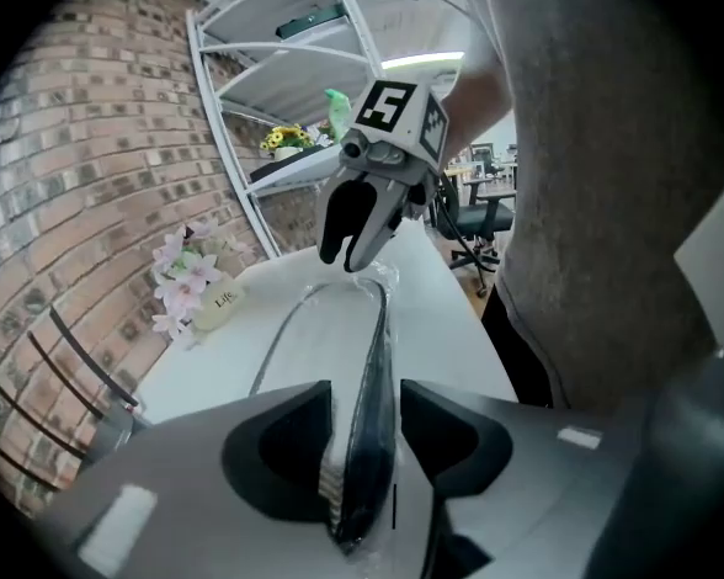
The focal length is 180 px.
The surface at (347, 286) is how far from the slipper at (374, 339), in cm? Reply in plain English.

Measured in 3D, the distance from the slipper at (374, 339) to the surface at (347, 286) is 12.7 cm.

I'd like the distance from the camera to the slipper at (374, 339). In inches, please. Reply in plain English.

The distance between the lens and the slipper at (374, 339) is 7.2 in.

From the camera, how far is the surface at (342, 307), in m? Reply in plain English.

In camera coordinates, the surface at (342, 307) has a depth of 0.249 m.

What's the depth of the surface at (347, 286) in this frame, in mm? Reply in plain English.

From the lens, the surface at (347, 286) is about 292 mm away.

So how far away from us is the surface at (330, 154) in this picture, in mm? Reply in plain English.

Along the camera's viewing axis, the surface at (330, 154) is 493 mm out.

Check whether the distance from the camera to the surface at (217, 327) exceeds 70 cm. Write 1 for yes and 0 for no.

0

